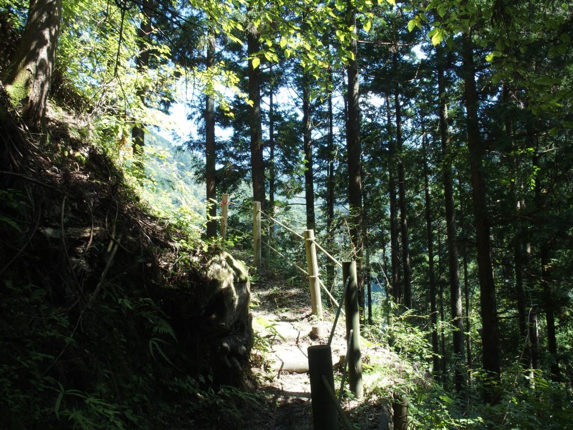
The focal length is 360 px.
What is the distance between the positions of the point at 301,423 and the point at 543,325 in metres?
15.4

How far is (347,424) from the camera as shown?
1.98 metres

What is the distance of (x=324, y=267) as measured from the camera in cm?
996

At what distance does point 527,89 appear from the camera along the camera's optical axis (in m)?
3.11

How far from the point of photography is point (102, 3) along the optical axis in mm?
5484

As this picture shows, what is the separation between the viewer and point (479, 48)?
35.4 feet

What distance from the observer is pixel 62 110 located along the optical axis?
169 inches

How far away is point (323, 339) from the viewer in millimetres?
5762

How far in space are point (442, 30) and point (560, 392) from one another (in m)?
4.34

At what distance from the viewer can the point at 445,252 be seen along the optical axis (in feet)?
68.3

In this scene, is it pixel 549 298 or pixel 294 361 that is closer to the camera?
pixel 294 361

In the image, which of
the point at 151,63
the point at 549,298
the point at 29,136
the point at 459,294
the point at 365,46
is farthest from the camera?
the point at 365,46

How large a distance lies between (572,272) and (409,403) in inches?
299

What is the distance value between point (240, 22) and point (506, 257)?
10503mm

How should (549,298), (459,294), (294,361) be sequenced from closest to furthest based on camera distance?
(294,361)
(549,298)
(459,294)

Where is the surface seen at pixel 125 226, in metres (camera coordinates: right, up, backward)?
(-1.61, -0.11, -3.60)

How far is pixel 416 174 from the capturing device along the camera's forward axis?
1800 cm

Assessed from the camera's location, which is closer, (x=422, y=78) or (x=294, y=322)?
(x=294, y=322)

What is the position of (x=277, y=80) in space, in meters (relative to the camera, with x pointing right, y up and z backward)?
(-0.46, 6.66, -17.78)

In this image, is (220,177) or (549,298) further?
(220,177)

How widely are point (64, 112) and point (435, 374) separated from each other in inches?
263

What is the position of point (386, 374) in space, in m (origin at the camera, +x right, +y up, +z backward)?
(1.29, -2.05, -4.61)

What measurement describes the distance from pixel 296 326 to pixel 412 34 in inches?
467
